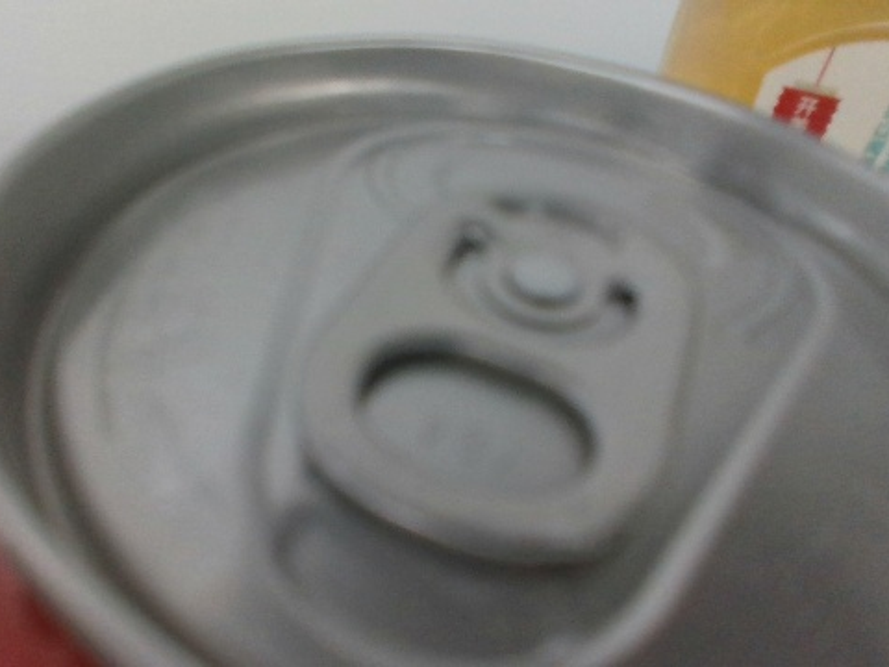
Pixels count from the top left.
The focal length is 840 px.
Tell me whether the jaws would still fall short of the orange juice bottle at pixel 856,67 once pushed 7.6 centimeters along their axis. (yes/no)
No.
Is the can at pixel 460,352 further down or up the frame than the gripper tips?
Up.
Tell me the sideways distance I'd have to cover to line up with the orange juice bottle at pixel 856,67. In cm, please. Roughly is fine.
8 centimeters to the right.
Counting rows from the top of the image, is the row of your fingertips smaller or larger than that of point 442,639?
Smaller.
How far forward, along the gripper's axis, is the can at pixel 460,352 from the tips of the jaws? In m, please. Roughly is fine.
~0.09 meters.
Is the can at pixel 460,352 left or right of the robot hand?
Right.
